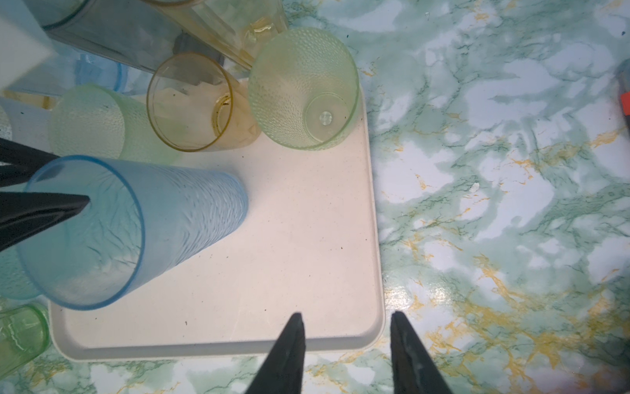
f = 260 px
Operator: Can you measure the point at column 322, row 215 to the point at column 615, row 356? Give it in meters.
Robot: 0.308m
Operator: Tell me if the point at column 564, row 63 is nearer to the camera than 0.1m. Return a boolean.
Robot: false
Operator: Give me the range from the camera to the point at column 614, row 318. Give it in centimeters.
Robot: 22.4cm
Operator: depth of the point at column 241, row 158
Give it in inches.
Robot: 11.6in
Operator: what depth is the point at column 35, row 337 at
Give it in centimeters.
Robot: 35.3cm
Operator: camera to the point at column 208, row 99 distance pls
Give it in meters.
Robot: 0.276m
